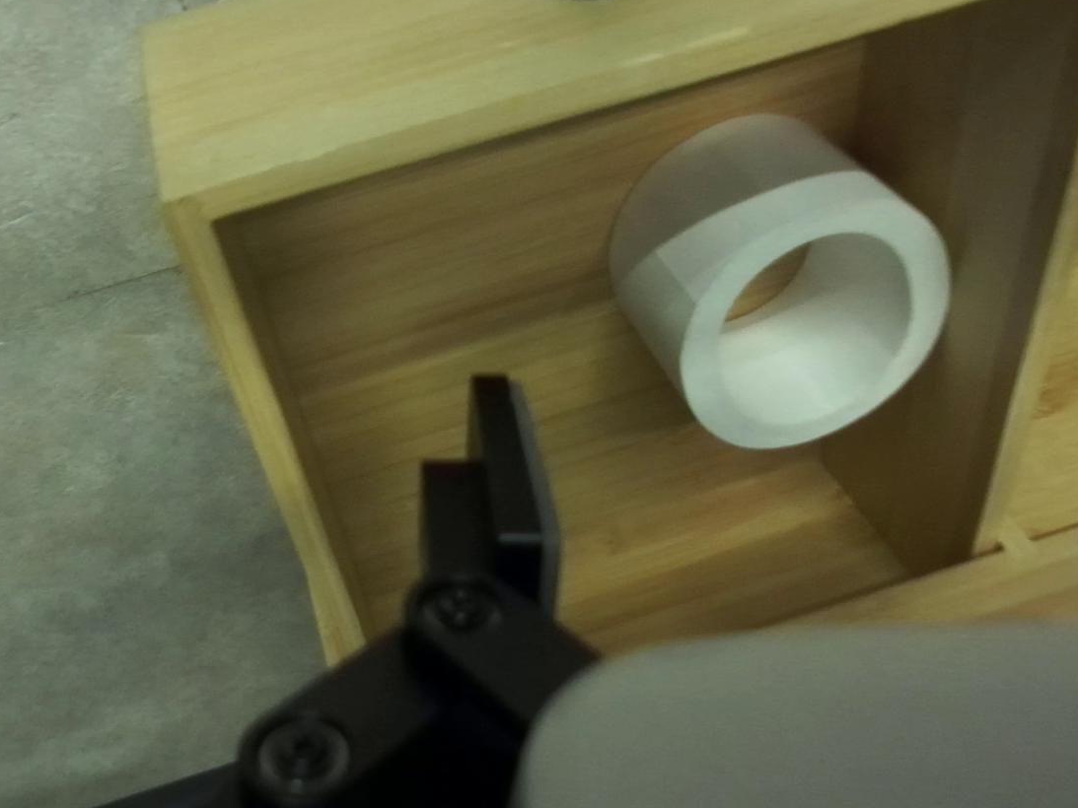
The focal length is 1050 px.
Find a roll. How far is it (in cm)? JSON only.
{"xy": [756, 191], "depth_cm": 21.6}
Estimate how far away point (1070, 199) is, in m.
0.186
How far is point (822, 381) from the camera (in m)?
0.248
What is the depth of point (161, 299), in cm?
33.8
